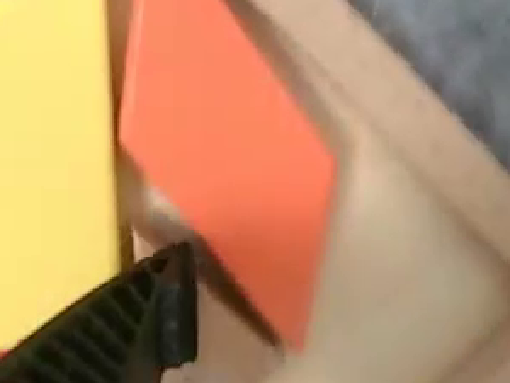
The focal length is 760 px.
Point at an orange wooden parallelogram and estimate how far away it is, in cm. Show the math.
Location: (226, 131)
Endpoints: (148, 180), (281, 80)
Span in pixels = sqrt((281 - 148)**2 + (180 - 80)**2) = 166 px
Physical span ~ 2.6 cm
Distance = focal length * physical span / span in pixels = 760 * 2.6 / 166 = 11.9 cm
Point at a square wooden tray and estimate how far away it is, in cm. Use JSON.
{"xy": [439, 148], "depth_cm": 12.3}
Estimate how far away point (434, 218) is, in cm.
13.4
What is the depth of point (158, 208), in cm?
12.7
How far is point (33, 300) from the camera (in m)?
0.121
